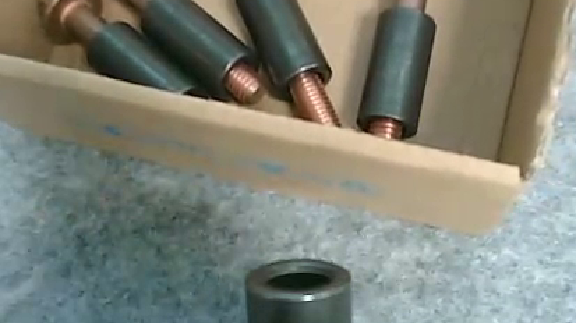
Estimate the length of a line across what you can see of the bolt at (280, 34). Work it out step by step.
Physical size ~ 1.6 cm
Endpoints: (257, 46), (305, 22)
Size in the image = sqrt((305 - 257)**2 + (46 - 22)**2) = 54 px
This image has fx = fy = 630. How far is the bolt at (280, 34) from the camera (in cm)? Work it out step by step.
Depth = focal length * physical size / size in the image = 630 * 1.6 / 54 = 18.7 cm
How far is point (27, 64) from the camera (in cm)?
14.6
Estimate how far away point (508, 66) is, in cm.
18.7
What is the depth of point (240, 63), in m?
0.181
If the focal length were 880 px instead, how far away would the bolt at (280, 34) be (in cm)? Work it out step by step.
Depth = focal length * physical size / size in the image = 880 * 1.6 / 54 = 26.1 cm
